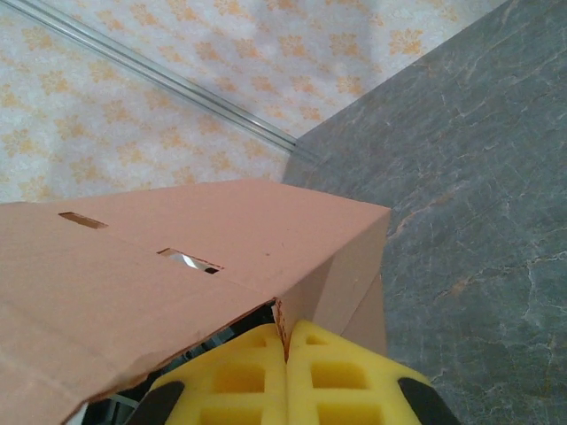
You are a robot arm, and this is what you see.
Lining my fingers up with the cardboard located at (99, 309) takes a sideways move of 4 cm to the left.
